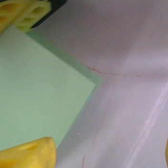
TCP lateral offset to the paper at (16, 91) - left: 6.8 centimeters
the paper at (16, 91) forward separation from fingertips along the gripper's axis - 4.9 centimeters
